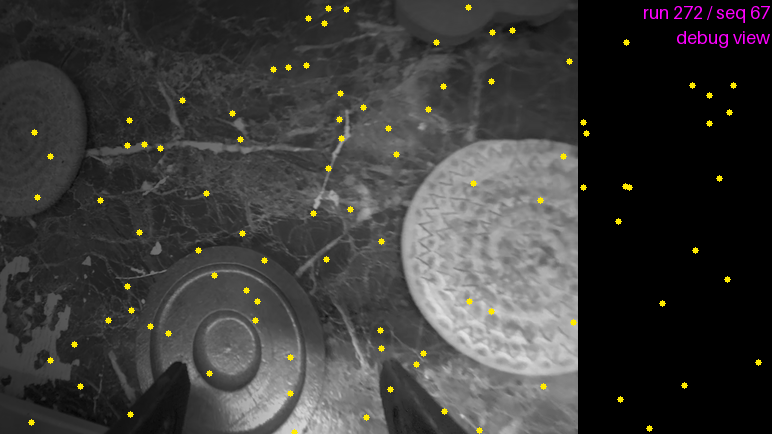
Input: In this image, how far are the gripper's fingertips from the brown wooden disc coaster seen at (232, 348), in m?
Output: 0.063 metres.
